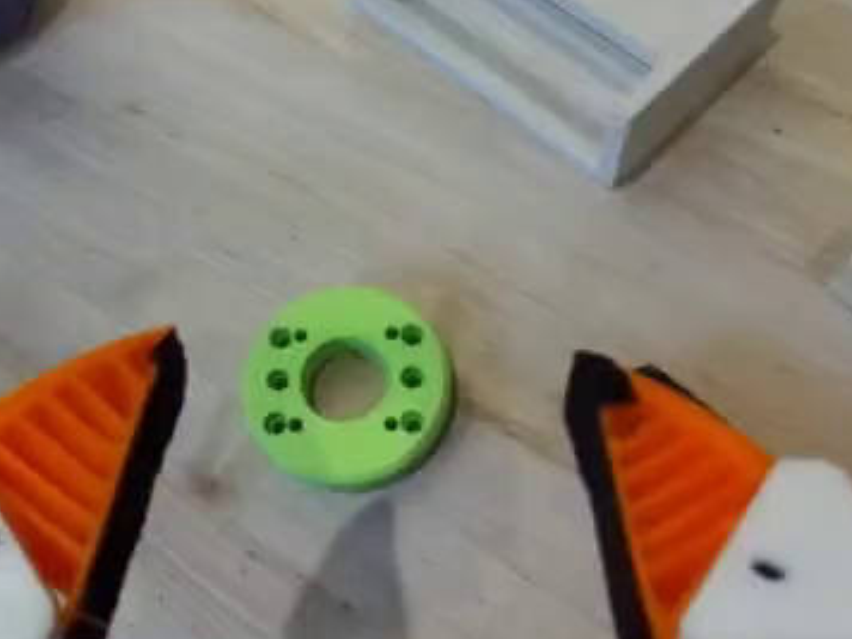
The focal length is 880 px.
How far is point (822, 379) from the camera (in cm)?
36.0
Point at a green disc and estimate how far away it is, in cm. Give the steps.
Position in the image: (341, 453)
Endpoints: (245, 388), (453, 388)
Apparent span = 453 - 245 = 208 px
True span ≈ 8.8 cm
Depth = focal length × true span / apparent span = 880 × 8.8 / 208 = 37.2 cm
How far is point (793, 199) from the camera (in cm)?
39.3
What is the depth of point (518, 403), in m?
0.37
